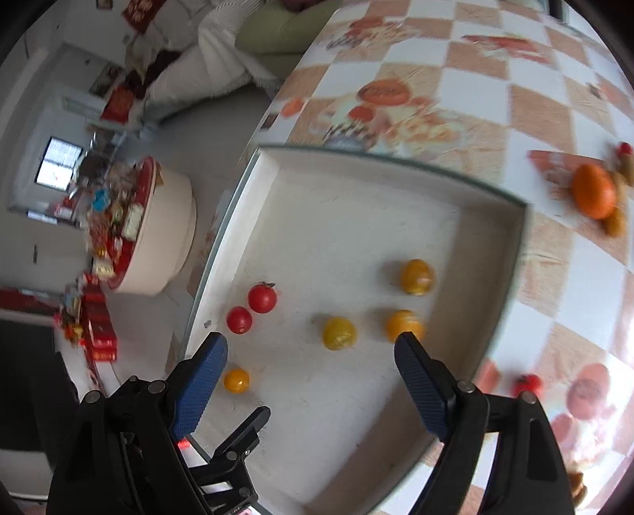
- Give me the depth of pixel [202, 250]. (in m) Use a full sentence.
- The scene depth at pixel [202, 250] is 0.26 meters.
- Between the tray at pixel [514, 253] and pixel [174, 90], which is at greater depth? Use a full sentence.
- Of the tray at pixel [514, 253] and pixel [174, 90], the camera is farther from pixel [174, 90].
- What distance is pixel [436, 206] from the camera at in m? Use a full sentence.
- The estimated depth of pixel [436, 206] from the camera is 0.15 meters.
- From the camera's point of view, is pixel [144, 171] or pixel [300, 217] farther away? Use a full sentence.
- From the camera's viewpoint, the farther of pixel [300, 217] and pixel [144, 171] is pixel [144, 171].
- Need depth of pixel [267, 170] from the camera. (in m) Use a full sentence.
- The photo places pixel [267, 170] at a depth of 0.22 meters.
- Give me the depth of pixel [254, 319]. (in m) Use a full sentence.
- The distance between the lens and pixel [254, 319] is 0.20 meters.
